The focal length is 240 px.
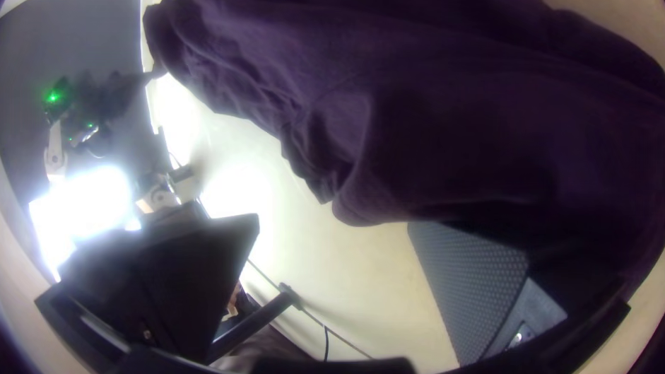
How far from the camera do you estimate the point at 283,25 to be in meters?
0.096

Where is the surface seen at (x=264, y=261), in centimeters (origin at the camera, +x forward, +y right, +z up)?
(39.1, -11.5, -13.0)

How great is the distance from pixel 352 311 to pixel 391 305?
0.245 ft

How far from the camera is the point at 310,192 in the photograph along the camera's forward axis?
21.5 centimetres

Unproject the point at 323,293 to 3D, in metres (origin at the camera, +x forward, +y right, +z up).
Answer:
(0.295, -0.012, -0.139)

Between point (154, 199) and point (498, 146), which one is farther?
point (154, 199)

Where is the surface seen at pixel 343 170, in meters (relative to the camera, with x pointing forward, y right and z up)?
(0.114, 0.005, 0.008)

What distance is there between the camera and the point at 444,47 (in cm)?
6.7

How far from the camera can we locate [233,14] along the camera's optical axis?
4.34 inches

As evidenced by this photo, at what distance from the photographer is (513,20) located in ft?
0.174

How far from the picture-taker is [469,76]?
0.214 ft

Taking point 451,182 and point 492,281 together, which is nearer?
point 492,281

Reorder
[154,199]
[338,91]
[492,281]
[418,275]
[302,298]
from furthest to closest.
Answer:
[154,199] > [302,298] > [418,275] > [338,91] > [492,281]

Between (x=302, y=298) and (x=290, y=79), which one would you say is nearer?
(x=290, y=79)

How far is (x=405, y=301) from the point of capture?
0.197 metres

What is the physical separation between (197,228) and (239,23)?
118 mm

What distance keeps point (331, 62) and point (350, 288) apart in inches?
8.84

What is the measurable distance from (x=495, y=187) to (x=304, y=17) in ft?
0.344

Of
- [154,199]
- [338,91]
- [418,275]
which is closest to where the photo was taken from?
[338,91]

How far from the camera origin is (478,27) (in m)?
0.061

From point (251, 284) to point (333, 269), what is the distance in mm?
396

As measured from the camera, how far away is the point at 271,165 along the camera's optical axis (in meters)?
0.241

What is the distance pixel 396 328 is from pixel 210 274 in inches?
9.10
